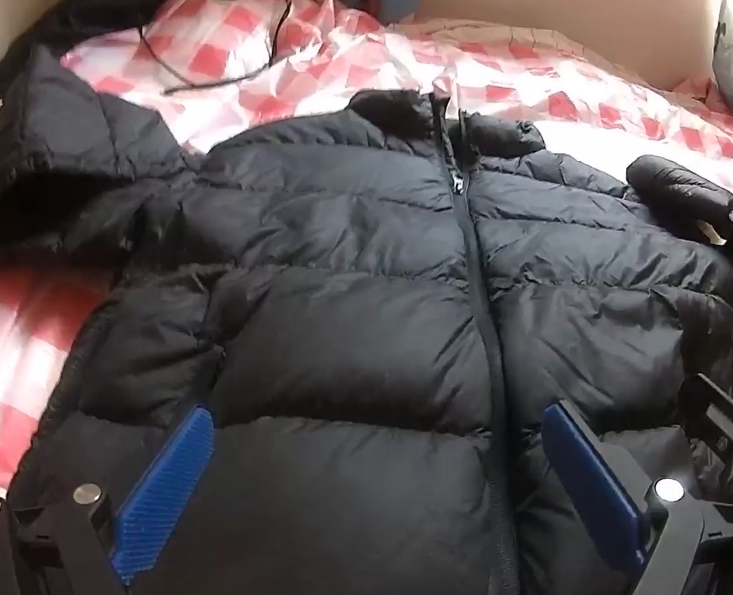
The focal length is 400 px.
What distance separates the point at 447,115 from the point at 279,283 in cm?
41.4

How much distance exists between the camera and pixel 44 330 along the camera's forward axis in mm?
236

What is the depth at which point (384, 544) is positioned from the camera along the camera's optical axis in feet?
0.437

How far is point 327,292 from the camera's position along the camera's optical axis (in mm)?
220

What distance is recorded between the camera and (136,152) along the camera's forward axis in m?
0.289

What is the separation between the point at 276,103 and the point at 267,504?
49.2 centimetres

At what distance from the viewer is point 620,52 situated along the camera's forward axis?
0.789m

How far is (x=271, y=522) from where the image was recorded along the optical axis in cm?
13.7

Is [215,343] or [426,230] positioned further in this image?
[426,230]

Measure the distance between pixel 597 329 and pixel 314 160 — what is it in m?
0.276

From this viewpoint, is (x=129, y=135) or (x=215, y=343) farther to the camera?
(x=129, y=135)

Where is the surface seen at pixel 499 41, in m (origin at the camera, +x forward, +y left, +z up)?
(0.699, -0.279, 0.543)

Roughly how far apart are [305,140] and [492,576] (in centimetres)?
40.0

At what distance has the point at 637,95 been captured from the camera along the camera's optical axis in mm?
600

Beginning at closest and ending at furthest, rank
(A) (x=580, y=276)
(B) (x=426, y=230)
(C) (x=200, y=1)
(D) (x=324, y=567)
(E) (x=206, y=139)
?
1. (D) (x=324, y=567)
2. (A) (x=580, y=276)
3. (B) (x=426, y=230)
4. (E) (x=206, y=139)
5. (C) (x=200, y=1)

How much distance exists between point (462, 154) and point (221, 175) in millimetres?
257

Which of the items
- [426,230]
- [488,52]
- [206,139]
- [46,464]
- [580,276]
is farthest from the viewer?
[488,52]

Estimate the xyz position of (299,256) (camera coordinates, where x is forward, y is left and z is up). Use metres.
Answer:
(0.247, 0.042, 0.025)

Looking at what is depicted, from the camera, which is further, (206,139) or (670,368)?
(206,139)

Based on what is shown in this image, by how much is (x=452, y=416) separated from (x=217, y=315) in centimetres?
13.5

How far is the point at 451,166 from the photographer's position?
0.402m

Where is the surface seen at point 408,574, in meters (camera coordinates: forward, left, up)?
(0.126, -0.015, -0.105)

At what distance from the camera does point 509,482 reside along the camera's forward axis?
16.7 cm
